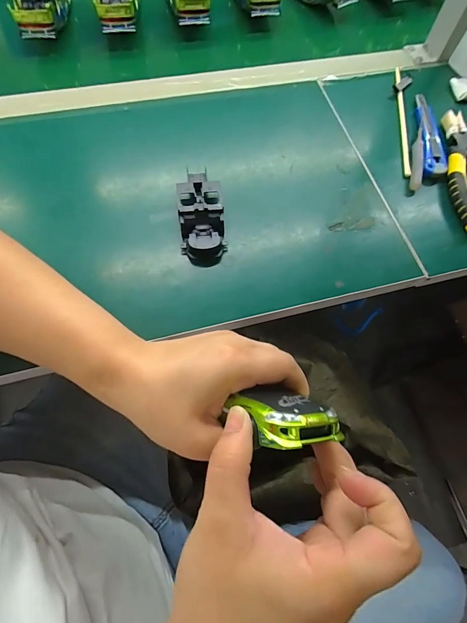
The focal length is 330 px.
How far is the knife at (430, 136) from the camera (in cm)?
38.9
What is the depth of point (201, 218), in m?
0.313
